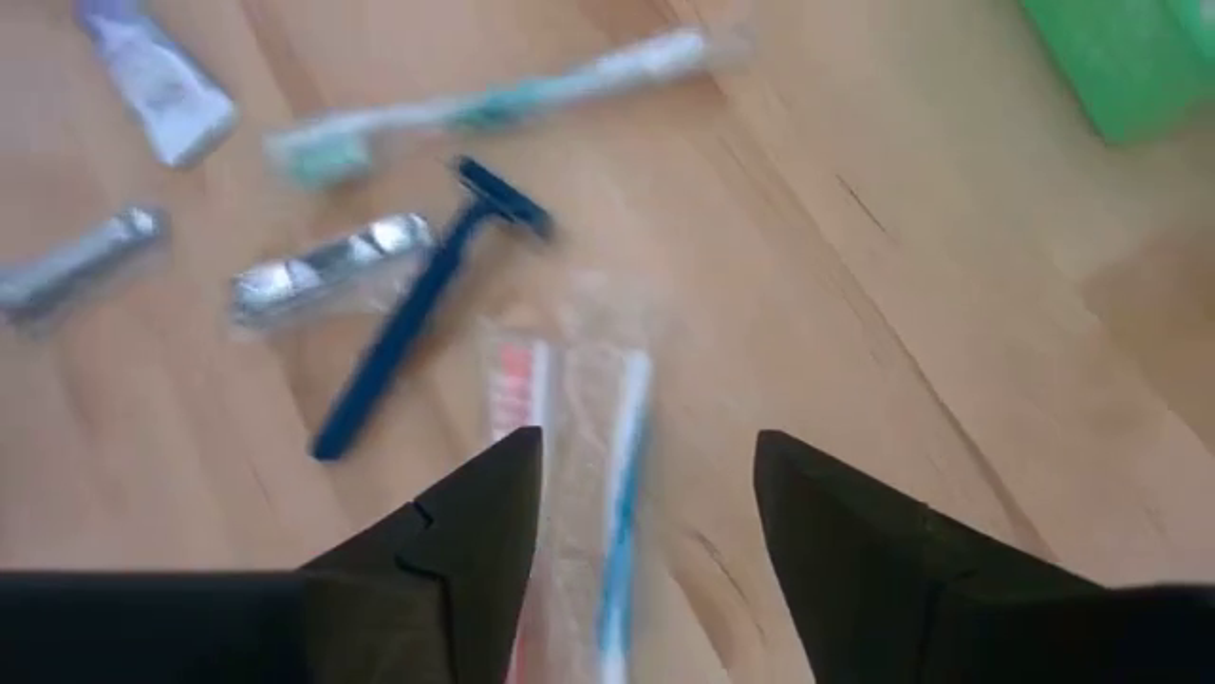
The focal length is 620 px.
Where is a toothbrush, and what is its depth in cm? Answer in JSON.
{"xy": [317, 152], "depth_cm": 22.4}
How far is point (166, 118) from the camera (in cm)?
25.1
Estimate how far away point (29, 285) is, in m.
0.246
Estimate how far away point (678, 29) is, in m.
0.210
